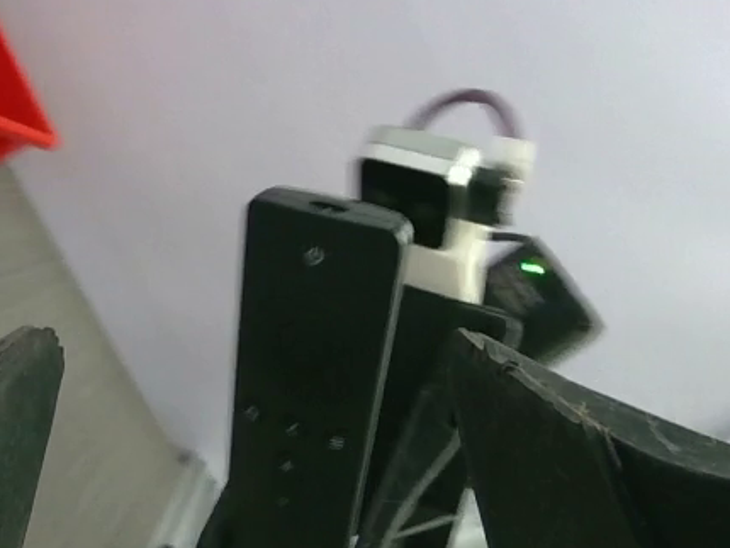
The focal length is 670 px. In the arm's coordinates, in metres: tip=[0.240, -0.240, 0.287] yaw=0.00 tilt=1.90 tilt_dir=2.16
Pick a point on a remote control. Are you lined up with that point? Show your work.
Remote control: pixel (323, 272)
Where the gripper would land, going straight down: (254, 344)
Gap right in the image ≈ -0.004 m
Gap up in the image ≈ 0.008 m
Image right, in the arm's axes = (cos(yaw), sin(yaw)) = (cos(0.00), sin(0.00)) = (1.000, 0.000)
Image up, in the arm's axes = (-sin(yaw), cos(yaw)) = (0.000, 1.000)
Move = gap right * image right + gap up * image up = -0.004 * (1.000, 0.000) + 0.008 * (0.000, 1.000) = (-0.004, 0.008) m
Goal = tip + move = (0.240, -0.240) + (-0.004, 0.008) = (0.236, -0.232) m
Length of the move = sqrt((-0.004)^2 + 0.008^2) = 0.009 m
Lined up (within 0.02 m)? 0.009 < 0.02, so yes
